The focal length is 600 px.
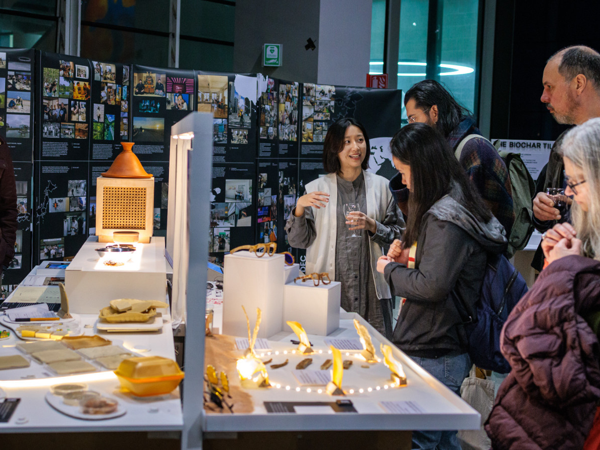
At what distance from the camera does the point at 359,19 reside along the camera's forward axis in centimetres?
764

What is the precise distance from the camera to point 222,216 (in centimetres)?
531

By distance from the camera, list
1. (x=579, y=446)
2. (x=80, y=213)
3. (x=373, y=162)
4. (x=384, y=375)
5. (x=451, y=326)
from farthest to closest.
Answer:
(x=373, y=162) > (x=80, y=213) > (x=451, y=326) > (x=384, y=375) > (x=579, y=446)

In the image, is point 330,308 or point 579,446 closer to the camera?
point 579,446

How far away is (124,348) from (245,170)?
11.1 ft

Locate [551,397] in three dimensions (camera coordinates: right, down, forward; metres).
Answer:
(0.63, 0.43, 1.52)

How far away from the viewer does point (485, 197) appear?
111 inches

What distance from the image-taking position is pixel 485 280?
2291 millimetres

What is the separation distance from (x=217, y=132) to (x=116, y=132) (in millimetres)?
840

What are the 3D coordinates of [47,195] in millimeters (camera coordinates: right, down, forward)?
(-1851, -217, 4413)

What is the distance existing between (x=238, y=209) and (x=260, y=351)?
3.38m

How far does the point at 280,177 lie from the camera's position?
570 centimetres

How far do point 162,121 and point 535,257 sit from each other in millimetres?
3094

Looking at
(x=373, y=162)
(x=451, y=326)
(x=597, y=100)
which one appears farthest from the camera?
(x=373, y=162)

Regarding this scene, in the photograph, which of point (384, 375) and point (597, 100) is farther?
point (597, 100)

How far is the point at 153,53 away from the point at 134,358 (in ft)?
24.2

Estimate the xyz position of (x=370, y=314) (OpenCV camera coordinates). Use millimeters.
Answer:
(387, 491, 3337)

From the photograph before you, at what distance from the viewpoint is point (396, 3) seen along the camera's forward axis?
8.52 metres

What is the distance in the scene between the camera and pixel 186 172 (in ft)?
6.66

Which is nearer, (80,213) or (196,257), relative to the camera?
(196,257)

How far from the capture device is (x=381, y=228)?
326 centimetres

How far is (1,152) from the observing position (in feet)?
11.4

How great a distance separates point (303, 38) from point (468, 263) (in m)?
5.86
